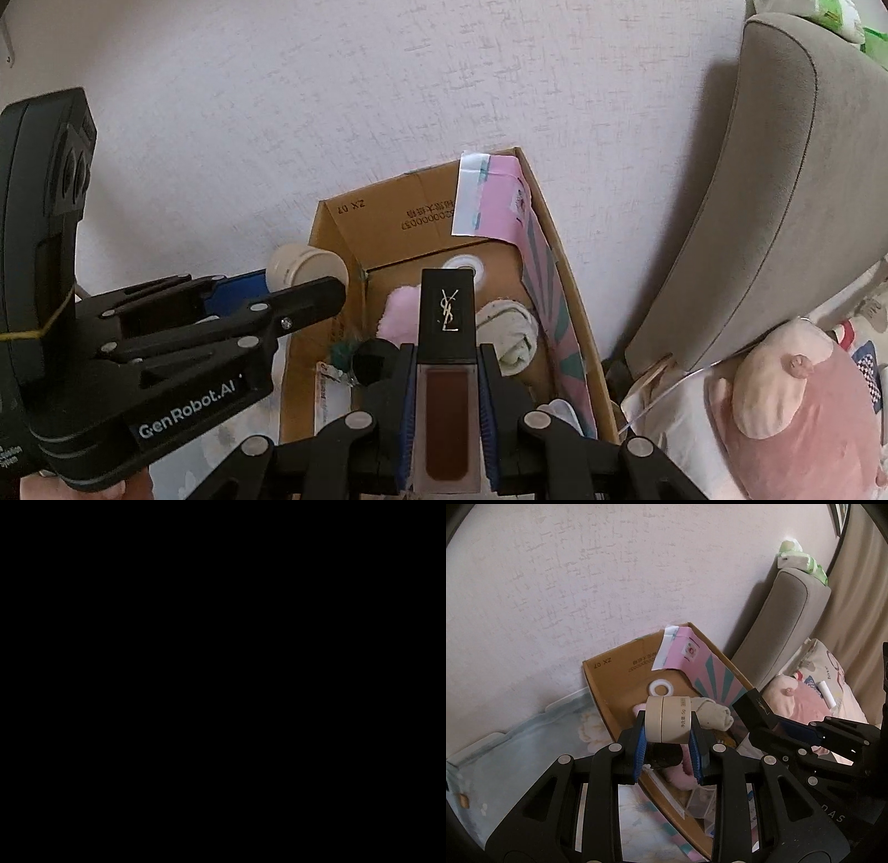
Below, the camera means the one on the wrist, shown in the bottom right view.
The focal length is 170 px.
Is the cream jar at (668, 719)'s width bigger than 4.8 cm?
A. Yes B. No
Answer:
B
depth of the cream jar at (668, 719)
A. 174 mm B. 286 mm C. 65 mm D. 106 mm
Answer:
D
